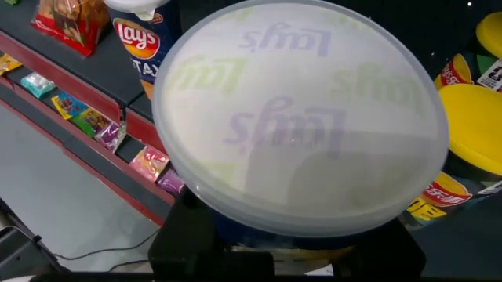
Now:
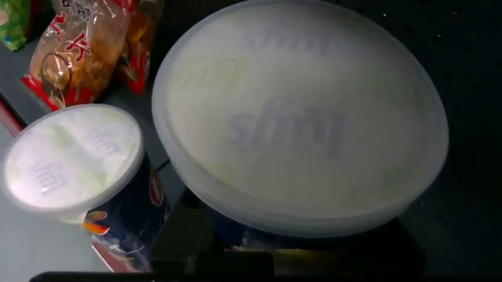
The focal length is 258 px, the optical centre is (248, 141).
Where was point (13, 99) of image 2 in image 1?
[30, 39]
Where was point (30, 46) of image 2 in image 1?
[26, 0]
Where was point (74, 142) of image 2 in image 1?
out of view
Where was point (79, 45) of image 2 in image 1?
out of view
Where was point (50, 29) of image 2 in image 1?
out of view
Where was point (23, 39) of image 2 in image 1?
out of view
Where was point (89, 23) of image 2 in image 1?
out of view
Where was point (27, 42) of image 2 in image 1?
out of view
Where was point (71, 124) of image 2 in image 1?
out of view
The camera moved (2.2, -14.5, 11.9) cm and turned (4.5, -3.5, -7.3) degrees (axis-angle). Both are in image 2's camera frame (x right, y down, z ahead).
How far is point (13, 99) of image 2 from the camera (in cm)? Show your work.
In image 1: (30, 39)
Lens distortion: small
With the camera's turn undone = (30, 39) rotated by (-4.5, 3.5, 7.3) degrees = (74, 42)
Shift in x = 74 - 13 = 61 px
Pixels from centre = 74 - 248 = -174 px
Depth = (focal length * move right - pixels from centre * move ahead) / shift = (258 * 2.2 - (-174) * 11.9) / 61 = (567.6 - (-2070.6)) / 61 = 2638.2 / 61 = 43.2 cm
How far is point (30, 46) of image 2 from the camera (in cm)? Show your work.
In image 1: (26, 0)
Lens distortion: small
With the camera's turn undone = (26, 0) rotated by (-4.5, 3.5, 7.3) degrees = (77, 7)
Shift in x = 77 - 30 = 47 px
Pixels from centre = 77 - 248 = -171 px
Depth = (focal length * move right - pixels from centre * move ahead) / shift = (258 * 2.2 - (-171) * 11.9) / 47 = (567.6 - (-2034.9)) / 47 = 2602.5 / 47 = 55.4 cm
